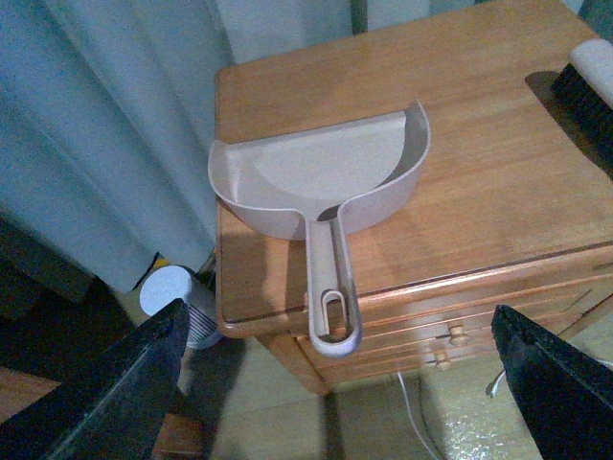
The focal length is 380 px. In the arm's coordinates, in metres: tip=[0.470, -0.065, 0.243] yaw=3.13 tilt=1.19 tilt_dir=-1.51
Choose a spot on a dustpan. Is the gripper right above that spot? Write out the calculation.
Dustpan: pixel (322, 177)
Spot straight below the gripper: (364, 451)
Offset right in the image ≈ -0.024 m
Offset up in the image ≈ 0.257 m
Image right, in the arm's axes = (cos(yaw), sin(yaw)) = (cos(3.13), sin(3.13)) = (-1.000, 0.012)
Image up, in the arm's axes = (-sin(yaw), cos(yaw)) = (-0.012, -1.000)
Move = offset right × image right + offset up × image up = -0.024 × (-1.000, 0.012) + 0.257 × (-0.012, -1.000) = (0.021, -0.257) m
Target = tip + move = (0.470, -0.065) + (0.021, -0.257) = (0.491, -0.322) m
Distance to move = √(0.021² + (-0.257)²) = 0.258 m
Lined up (within 0.02 m)? 0.258 ≥ 0.02, so no
